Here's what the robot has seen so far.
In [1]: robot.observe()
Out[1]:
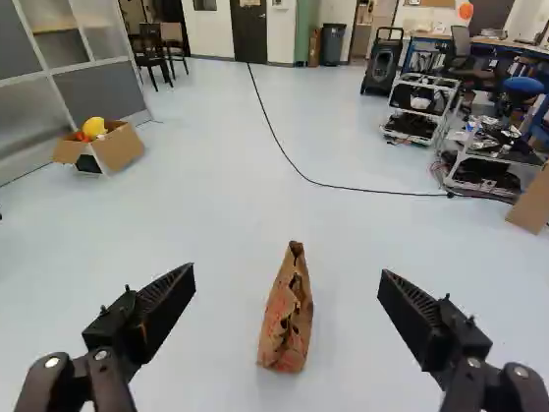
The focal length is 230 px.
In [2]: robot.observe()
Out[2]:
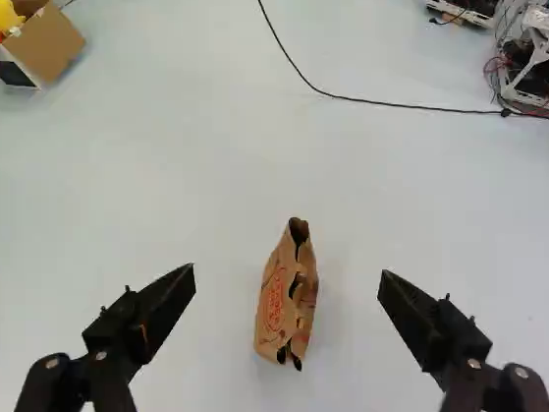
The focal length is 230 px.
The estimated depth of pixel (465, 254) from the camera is 0.91 m.
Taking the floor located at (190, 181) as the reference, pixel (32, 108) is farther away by 0.27 m.
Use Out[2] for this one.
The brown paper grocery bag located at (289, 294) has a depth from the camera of 0.57 m.
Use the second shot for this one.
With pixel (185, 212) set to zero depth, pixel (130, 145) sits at 0.20 m.
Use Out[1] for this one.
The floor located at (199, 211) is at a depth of 1.60 m.
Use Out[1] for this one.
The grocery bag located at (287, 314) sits 0.69 m from the camera.
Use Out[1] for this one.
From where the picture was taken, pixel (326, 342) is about 0.92 m away.
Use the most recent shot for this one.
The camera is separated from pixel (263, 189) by 1.09 m.
